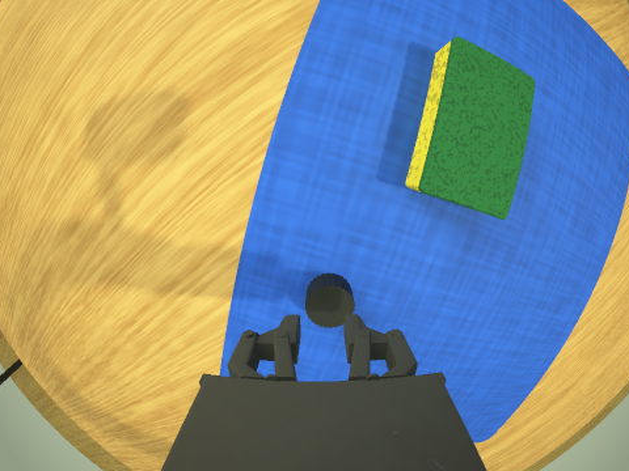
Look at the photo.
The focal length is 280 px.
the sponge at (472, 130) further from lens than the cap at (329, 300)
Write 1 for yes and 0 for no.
0
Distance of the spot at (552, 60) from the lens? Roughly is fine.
13cm.
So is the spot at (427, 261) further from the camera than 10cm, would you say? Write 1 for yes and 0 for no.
1
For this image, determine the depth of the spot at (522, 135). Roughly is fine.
12cm.
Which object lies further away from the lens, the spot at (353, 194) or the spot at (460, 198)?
The spot at (353, 194).
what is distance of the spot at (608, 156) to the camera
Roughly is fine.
14cm.
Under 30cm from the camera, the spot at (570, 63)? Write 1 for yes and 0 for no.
1
